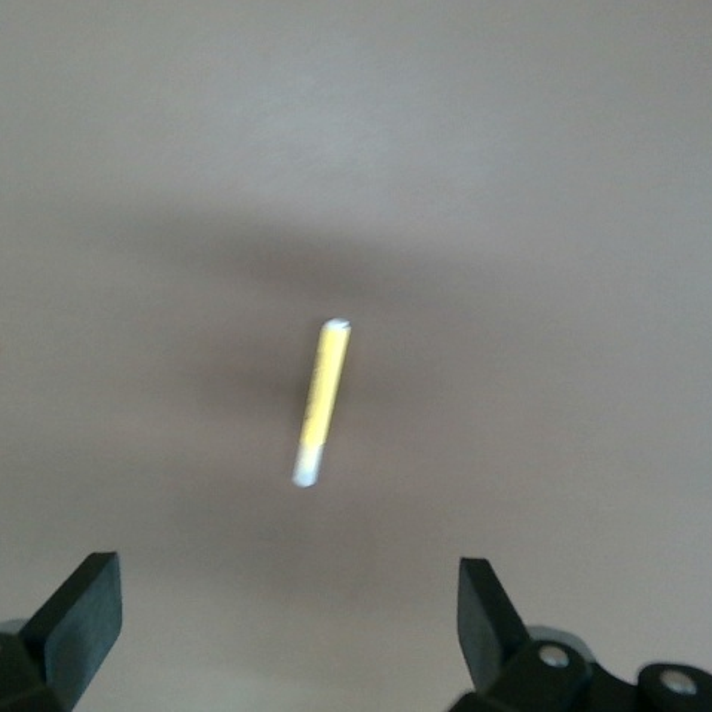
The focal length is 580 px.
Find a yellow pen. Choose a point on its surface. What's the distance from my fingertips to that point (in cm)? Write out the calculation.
Where the fingertips would meet: pixel (294, 567), depth ≈ 16.4 cm
Yellow pen: pixel (333, 339), depth ≈ 42.2 cm
Forward = object depth - fingertip depth = 42.2 - 16.4 = 25.8 cm
Right of the fingertips ≈ 1.2 cm
Down from the fingertips ≈ -7.3 cm
Total distance = √(forward² + right² + down²) = √(25.8² + 1.2² + (-7.3)²) = 26.8 cm
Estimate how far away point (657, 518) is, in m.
0.477
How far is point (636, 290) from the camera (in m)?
0.423
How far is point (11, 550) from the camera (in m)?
0.469
